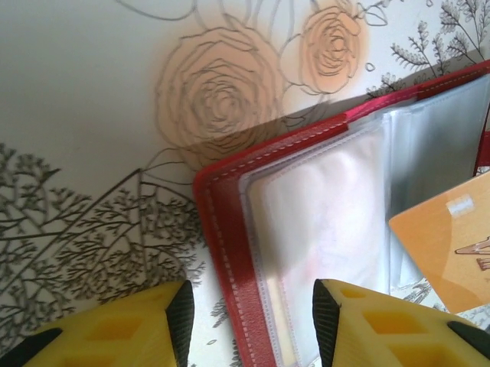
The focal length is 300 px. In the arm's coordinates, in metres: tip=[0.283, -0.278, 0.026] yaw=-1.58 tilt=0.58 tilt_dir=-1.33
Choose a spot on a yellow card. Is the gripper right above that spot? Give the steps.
Yellow card: pixel (442, 232)
Where the gripper would land: (247, 287)
Gap right in the picture ≈ 0.078 m
Gap up in the picture ≈ 0.006 m
Picture right, in the arm's axes = (cos(yaw), sin(yaw)) = (cos(-1.58), sin(-1.58)) = (-0.009, -1.000)
Picture up, in the arm's axes = (-sin(yaw), cos(yaw)) = (1.000, -0.009)
Move = gap right * picture right + gap up * picture up = 0.078 * (-0.009, -1.000) + 0.006 * (1.000, -0.009) = (0.005, -0.078) m
Goal = tip + move = (0.283, -0.278) + (0.005, -0.078) = (0.288, -0.356) m
Distance to move = sqrt(0.005^2 + (-0.078)^2) = 0.078 m
Lined up (within 0.02 m)? 0.078 >= 0.02, so no
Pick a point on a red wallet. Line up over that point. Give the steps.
Red wallet: pixel (414, 141)
Where the gripper would land: (247, 287)
Gap right in the picture ≈ 0.078 m
Gap up in the picture ≈ 0.040 m
Picture right, in the arm's axes = (cos(yaw), sin(yaw)) = (cos(-1.58), sin(-1.58)) = (-0.009, -1.000)
Picture up, in the arm's axes = (-sin(yaw), cos(yaw)) = (1.000, -0.009)
Move = gap right * picture right + gap up * picture up = 0.078 * (-0.009, -1.000) + 0.040 * (1.000, -0.009) = (0.039, -0.078) m
Goal = tip + move = (0.283, -0.278) + (0.039, -0.078) = (0.322, -0.356) m
Distance to move = sqrt(0.039^2 + (-0.078)^2) = 0.087 m
Lined up already (within 0.02 m)? 0.087 >= 0.02, so no
